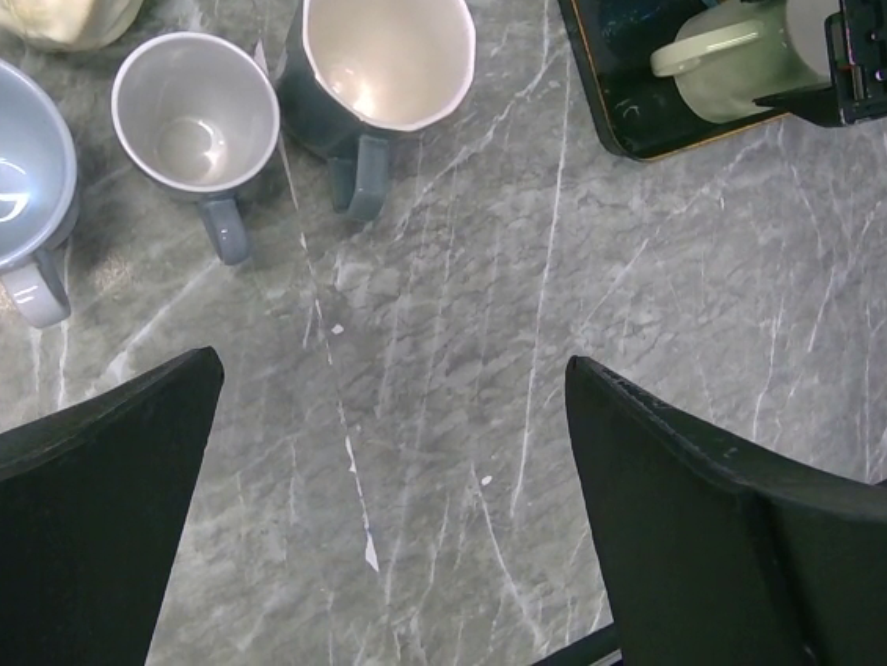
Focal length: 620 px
direction to move the handle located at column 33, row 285 to reach the small grey mug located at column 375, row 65, left or right: right
Vertical direction of the handle from the small grey mug in the frame: down
the handle is the destination; in depth from the camera, the small grey mug goes closer
